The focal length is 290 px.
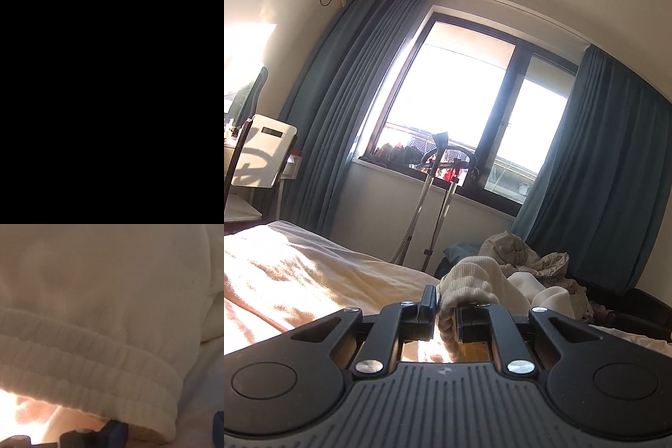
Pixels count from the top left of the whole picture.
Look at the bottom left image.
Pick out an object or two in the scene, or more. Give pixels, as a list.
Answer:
- cream sweatshirt [80, 260]

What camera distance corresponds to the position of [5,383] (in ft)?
0.317

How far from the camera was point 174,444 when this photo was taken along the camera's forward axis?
151mm

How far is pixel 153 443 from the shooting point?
0.509 ft

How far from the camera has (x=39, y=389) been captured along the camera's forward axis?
100mm

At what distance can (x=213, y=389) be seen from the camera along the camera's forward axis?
0.579 ft

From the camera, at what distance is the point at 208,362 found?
20.2cm

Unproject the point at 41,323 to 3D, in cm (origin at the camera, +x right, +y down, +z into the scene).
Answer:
(-2.5, -0.5, 10.3)

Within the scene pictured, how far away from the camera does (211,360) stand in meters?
0.203

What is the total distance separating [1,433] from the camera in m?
0.197
